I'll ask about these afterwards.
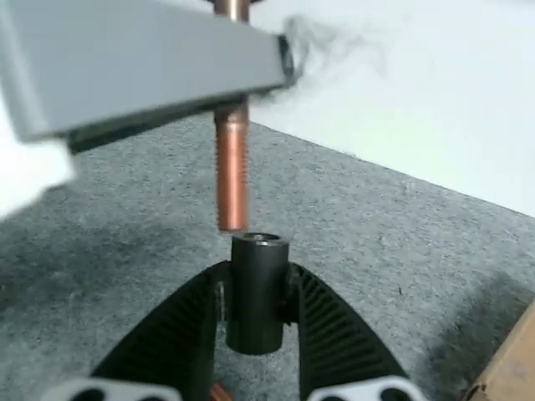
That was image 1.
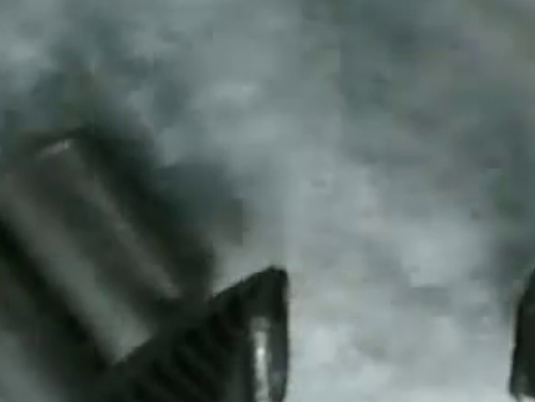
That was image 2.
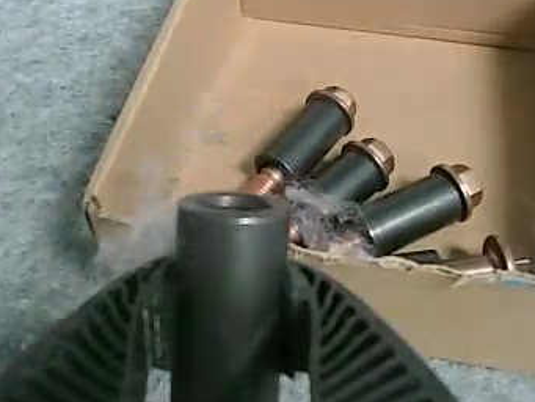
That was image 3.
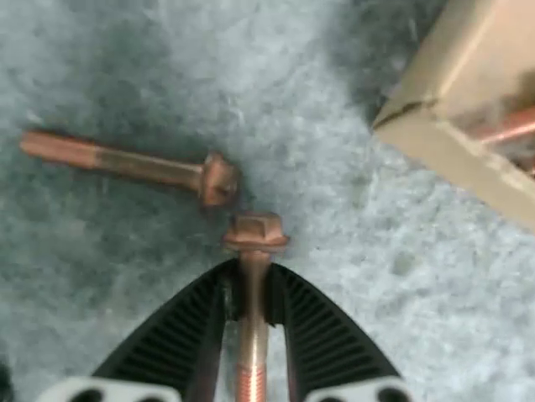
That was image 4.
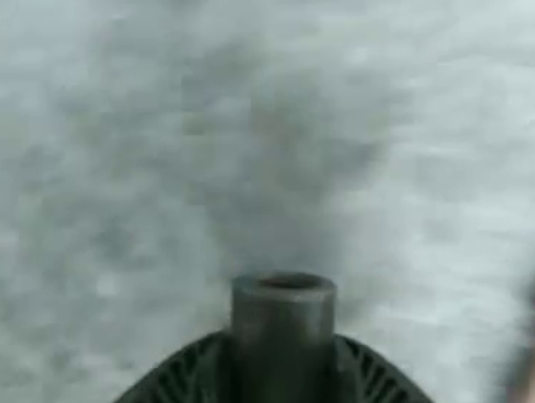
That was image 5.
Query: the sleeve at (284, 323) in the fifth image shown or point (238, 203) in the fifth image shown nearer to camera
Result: the sleeve at (284, 323) in the fifth image shown
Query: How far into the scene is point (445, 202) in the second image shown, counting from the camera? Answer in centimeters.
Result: Depth: 13 cm.
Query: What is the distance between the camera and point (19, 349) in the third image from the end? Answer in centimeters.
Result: I'd say 21 cm.
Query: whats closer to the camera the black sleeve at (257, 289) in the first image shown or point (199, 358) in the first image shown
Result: Point (199, 358) in the first image shown, it seems.
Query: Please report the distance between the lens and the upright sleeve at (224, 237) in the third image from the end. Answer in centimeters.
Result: Maybe 11 cm.
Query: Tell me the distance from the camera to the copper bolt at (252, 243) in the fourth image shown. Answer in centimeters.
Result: That's 12 cm.
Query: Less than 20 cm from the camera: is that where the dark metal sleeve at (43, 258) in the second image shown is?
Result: yes
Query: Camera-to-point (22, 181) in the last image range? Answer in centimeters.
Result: The camera is 16 cm from point (22, 181) in the last image.
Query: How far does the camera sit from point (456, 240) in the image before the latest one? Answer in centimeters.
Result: Roughly 13 cm from the viewpoint.
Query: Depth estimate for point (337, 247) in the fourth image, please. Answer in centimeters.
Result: Maybe 13 cm.
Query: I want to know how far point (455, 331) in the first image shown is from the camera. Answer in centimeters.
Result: About 27 cm.
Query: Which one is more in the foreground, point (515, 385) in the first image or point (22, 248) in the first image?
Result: Point (515, 385) in the first image is closest.
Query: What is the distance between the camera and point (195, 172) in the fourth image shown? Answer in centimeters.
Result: It's about 13 cm away.
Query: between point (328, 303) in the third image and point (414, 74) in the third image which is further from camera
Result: Point (414, 74) in the third image, it's more distant.
